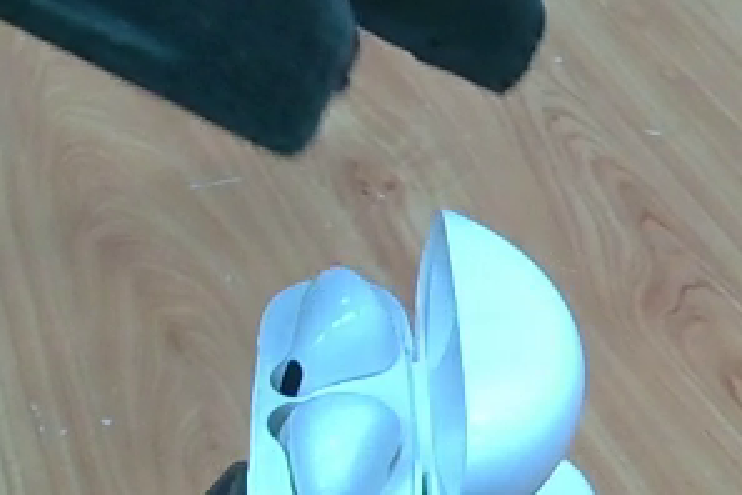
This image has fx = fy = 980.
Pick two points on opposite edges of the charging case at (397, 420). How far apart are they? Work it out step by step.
True size ≈ 4.0 cm
Opposite edges: (250, 453), (582, 380)
Size in the image = √((582 − 250)² + (453 − 380)²) = 340 px
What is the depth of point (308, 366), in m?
0.12
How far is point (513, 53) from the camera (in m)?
0.14
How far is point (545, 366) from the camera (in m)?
0.11
